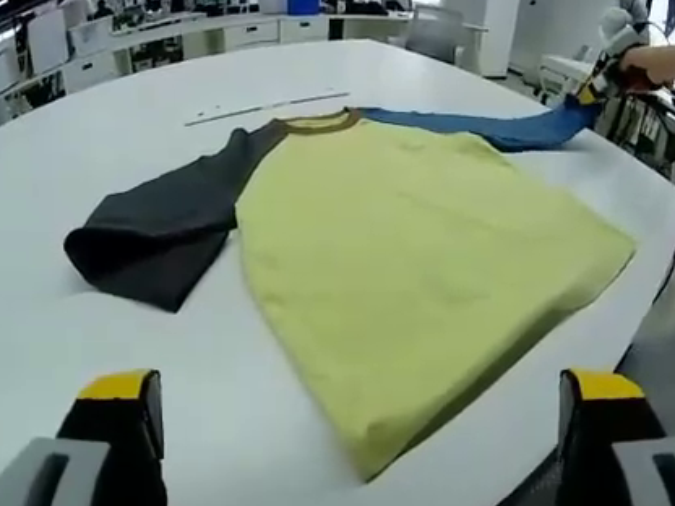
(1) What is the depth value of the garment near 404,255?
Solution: About 26.7 cm.
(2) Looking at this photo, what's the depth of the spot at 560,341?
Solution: About 20.9 cm.
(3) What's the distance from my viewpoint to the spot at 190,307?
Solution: About 23.1 cm.
